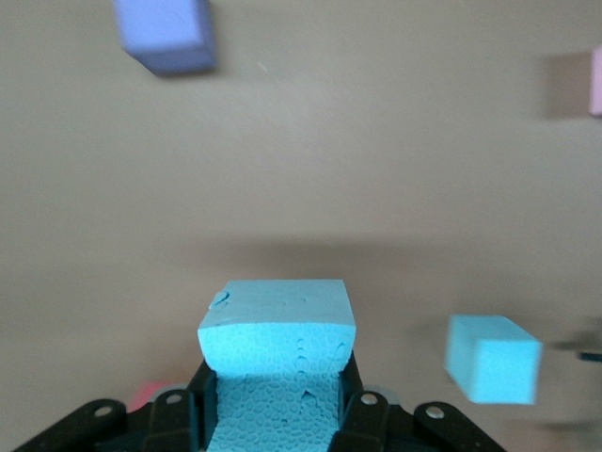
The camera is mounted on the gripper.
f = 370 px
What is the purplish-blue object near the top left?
It is a block shaped like a cube.
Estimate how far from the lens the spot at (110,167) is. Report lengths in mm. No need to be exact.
343 mm from the camera.
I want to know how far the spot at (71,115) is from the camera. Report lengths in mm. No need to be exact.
Estimated at 334 mm.
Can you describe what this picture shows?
A black robotic gripper holds a light blue foam block above a plain grayish-beige surface, with a few other colored blocks scattered around.
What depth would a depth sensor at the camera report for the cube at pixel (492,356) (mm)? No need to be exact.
Close to 328 mm.
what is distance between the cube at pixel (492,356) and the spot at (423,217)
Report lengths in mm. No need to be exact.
It's about 142 mm.
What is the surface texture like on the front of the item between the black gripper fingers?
It has a bumpy, pitted texture like foam, with small dents.
